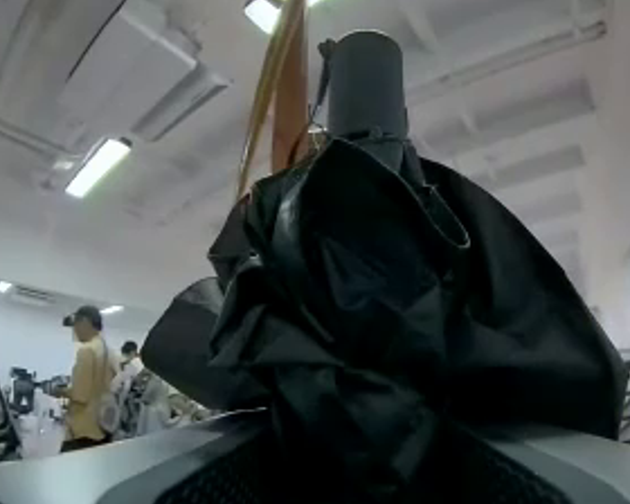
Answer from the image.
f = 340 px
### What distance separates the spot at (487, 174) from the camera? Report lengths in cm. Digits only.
385.7

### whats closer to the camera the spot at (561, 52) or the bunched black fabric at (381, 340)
bunched black fabric at (381, 340)

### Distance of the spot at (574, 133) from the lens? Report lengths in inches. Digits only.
117.9

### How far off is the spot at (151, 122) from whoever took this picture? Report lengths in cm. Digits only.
221.9

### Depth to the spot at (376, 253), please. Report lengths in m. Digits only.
0.095

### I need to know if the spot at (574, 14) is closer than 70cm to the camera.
No.

